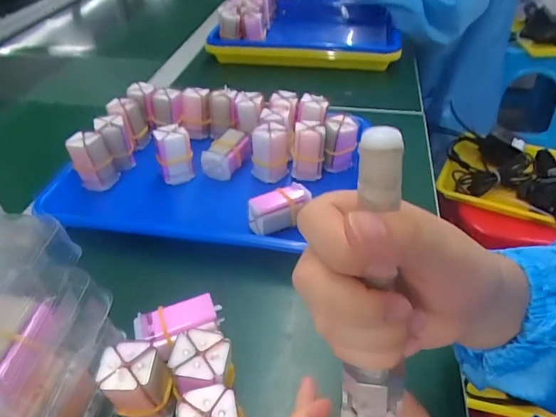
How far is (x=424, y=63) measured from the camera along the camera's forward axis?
906mm

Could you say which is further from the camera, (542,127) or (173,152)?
(542,127)

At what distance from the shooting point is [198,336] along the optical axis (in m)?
0.277

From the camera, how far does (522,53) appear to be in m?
1.509

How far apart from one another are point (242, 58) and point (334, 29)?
24.3 cm

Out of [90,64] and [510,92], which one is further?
[510,92]

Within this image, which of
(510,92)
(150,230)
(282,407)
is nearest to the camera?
(282,407)

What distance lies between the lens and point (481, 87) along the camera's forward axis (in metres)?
1.197

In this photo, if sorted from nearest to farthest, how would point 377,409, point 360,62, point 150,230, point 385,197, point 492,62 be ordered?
1. point 385,197
2. point 377,409
3. point 150,230
4. point 360,62
5. point 492,62

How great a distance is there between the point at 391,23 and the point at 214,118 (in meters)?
0.452

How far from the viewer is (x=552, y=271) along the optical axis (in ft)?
0.796

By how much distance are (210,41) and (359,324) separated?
644mm

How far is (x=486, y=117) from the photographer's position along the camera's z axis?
1.442 m

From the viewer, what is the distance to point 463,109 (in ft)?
3.997

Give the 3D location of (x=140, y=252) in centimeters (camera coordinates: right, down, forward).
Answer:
(-13.6, 4.3, 42.8)

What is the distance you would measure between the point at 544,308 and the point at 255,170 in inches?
12.58

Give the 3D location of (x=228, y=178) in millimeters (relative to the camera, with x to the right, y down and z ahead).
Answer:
(-54, -34, 478)

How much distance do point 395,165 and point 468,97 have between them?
113.9 cm

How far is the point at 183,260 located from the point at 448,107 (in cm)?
80.4

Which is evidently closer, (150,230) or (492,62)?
(150,230)

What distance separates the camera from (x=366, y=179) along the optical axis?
170 mm

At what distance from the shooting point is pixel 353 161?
497 millimetres

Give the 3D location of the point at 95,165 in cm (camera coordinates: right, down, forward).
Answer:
(-19.4, -4.6, 45.7)
